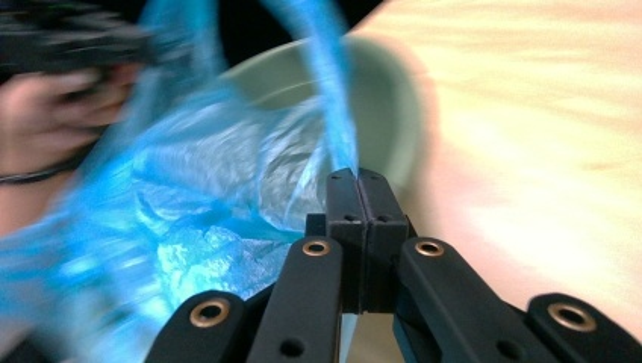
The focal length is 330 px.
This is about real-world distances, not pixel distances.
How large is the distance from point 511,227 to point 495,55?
0.830 ft

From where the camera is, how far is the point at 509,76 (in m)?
0.387

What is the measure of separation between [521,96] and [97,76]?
41.4cm

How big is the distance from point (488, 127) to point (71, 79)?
0.390 meters

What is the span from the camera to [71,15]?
0.829 feet

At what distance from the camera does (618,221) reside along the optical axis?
9.80 inches

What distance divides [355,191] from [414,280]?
3.8 centimetres

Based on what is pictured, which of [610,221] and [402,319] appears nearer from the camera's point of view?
[402,319]

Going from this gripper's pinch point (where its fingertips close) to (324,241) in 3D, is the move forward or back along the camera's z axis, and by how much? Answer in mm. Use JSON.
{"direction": "back", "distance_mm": 35}

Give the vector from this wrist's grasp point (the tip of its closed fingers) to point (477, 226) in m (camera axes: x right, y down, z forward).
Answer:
(0.135, 0.032, 0.186)

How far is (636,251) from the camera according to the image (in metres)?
0.234

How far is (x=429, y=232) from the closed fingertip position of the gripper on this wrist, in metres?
0.229

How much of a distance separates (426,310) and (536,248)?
0.257 meters

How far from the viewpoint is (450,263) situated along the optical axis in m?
0.068

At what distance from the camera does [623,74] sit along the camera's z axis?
32.0 cm

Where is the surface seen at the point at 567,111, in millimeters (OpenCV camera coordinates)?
(247, -71, 325)

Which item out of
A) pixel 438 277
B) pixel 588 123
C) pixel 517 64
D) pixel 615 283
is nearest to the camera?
pixel 438 277

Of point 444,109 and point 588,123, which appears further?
point 444,109

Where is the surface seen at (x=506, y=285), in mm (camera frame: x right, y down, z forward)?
(148, 81, 259)

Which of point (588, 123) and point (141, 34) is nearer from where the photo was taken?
point (141, 34)

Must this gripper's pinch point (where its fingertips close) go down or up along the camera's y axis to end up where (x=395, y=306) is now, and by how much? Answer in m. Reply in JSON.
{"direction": "down", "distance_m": 0.023}

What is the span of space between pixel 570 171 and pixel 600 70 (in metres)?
0.135

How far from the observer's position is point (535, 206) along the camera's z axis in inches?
11.20

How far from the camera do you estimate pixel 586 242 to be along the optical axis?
0.822ft

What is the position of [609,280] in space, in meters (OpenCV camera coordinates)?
(0.205, 0.069, 0.231)

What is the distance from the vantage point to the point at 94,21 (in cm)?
24.8

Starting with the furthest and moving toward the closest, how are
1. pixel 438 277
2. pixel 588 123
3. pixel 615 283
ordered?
pixel 588 123 → pixel 615 283 → pixel 438 277
